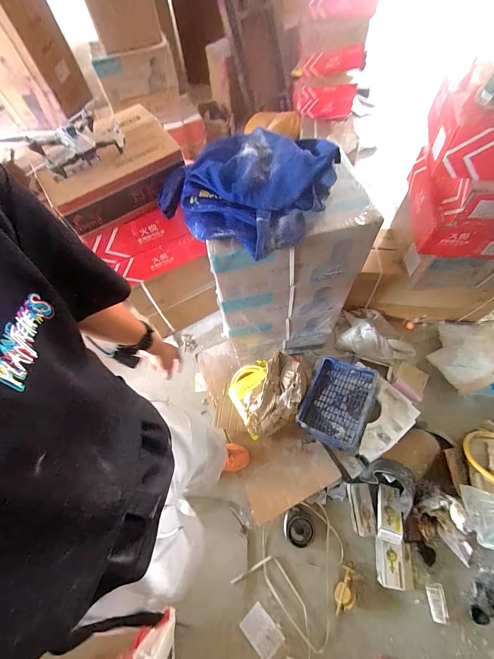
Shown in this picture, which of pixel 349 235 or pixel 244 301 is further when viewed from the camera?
pixel 244 301

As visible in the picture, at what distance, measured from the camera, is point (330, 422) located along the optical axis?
3.992ft

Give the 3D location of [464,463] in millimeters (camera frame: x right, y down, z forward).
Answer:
(958, 590, 1204)

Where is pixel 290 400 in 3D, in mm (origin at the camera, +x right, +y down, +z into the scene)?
(197, 320, 1245)

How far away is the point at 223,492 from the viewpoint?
125.4 centimetres

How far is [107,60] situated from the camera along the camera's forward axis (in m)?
1.678

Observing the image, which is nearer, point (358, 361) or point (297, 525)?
point (297, 525)

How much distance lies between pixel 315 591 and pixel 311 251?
129.1cm

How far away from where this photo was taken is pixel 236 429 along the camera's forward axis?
1.385 metres

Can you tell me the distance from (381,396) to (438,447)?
307 mm

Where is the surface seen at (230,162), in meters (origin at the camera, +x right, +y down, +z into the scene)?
(-0.044, -0.457, 0.762)

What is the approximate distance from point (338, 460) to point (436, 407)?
68.4cm

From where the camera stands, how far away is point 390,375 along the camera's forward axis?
1.400 metres

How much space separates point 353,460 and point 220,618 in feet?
2.641

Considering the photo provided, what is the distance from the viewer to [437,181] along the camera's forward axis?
0.888 metres

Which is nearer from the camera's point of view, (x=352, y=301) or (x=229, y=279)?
(x=229, y=279)

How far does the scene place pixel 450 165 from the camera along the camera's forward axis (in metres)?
0.795

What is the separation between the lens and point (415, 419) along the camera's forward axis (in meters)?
1.251

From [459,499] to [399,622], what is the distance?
1.694 ft

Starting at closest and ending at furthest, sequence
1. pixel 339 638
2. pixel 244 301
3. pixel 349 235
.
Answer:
1. pixel 349 235
2. pixel 244 301
3. pixel 339 638

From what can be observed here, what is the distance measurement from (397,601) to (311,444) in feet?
2.104

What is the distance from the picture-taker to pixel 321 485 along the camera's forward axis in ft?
3.766

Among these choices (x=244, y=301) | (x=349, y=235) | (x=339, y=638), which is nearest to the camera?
(x=349, y=235)
